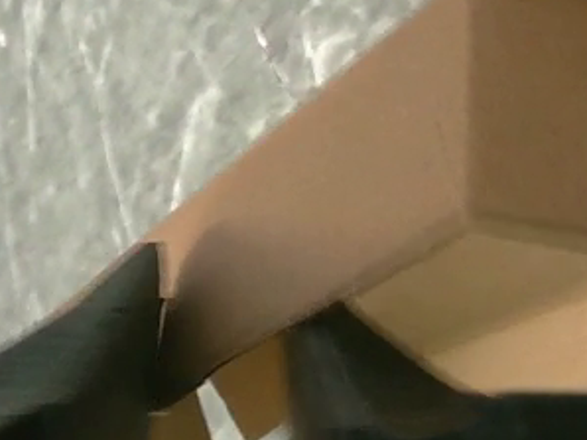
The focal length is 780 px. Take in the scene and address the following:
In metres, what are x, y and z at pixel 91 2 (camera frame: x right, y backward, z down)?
(-0.098, -0.365, -0.105)

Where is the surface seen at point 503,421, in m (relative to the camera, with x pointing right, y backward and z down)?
(0.009, -0.035, 0.009)

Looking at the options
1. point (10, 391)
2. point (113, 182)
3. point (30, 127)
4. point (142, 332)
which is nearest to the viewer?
point (10, 391)

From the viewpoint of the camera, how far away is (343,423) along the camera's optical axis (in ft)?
0.234

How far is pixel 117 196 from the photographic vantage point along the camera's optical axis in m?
0.383

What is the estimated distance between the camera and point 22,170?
450 millimetres

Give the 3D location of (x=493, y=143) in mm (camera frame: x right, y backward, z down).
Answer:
(24, -96, -10)

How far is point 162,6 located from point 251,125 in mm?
71

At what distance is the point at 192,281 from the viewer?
0.451 feet

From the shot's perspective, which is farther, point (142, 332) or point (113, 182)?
point (113, 182)

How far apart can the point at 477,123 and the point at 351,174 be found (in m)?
0.023

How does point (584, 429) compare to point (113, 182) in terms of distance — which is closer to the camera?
point (584, 429)

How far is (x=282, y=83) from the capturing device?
290 mm

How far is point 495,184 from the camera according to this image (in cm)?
9.3

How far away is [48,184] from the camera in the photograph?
431mm

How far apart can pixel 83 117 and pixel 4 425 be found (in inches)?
13.58

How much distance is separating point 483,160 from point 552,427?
63 millimetres

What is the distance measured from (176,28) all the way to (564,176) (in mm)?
255

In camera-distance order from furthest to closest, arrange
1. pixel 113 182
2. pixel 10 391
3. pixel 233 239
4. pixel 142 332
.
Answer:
pixel 113 182, pixel 233 239, pixel 142 332, pixel 10 391

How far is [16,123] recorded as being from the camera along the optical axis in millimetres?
442

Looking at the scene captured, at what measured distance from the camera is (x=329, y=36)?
0.269 meters

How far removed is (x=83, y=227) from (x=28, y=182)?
6.0 cm

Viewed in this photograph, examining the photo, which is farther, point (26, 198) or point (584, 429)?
point (26, 198)
